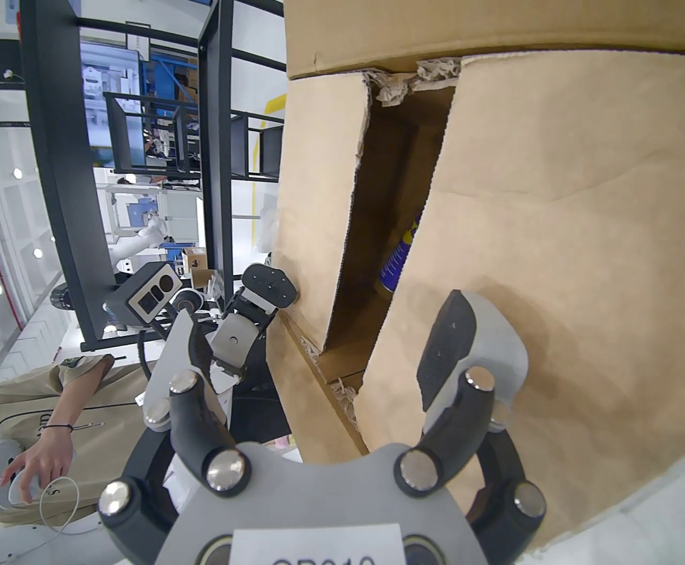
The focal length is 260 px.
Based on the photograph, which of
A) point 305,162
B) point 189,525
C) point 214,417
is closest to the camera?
point 189,525

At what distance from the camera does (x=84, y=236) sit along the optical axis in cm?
57.0

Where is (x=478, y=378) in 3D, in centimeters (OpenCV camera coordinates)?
(3.9, 2.7, 7.0)

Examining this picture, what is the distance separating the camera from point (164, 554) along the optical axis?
4.9 cm

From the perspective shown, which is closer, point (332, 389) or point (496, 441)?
point (496, 441)

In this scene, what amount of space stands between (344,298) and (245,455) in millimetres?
288

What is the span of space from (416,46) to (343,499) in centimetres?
16.8

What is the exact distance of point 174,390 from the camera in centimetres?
7.5

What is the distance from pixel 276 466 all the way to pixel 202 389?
3.3cm

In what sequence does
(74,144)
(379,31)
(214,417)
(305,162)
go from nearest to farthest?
(214,417) < (379,31) < (305,162) < (74,144)

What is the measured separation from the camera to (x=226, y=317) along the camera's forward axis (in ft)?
0.875

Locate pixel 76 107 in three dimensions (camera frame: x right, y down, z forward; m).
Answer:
(-0.602, -0.406, 0.541)

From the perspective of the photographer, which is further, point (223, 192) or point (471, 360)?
point (223, 192)

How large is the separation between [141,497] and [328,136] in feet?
0.667

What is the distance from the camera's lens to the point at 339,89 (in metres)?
0.166

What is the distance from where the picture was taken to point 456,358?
0.081 metres

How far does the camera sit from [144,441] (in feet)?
0.234

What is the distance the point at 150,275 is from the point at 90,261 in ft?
1.777

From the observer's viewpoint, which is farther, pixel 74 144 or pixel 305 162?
pixel 74 144

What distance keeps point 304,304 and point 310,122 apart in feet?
0.550

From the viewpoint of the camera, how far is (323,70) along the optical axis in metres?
0.171

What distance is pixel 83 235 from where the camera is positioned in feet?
1.837

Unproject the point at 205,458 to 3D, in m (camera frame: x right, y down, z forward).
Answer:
(-0.031, 0.042, 0.061)
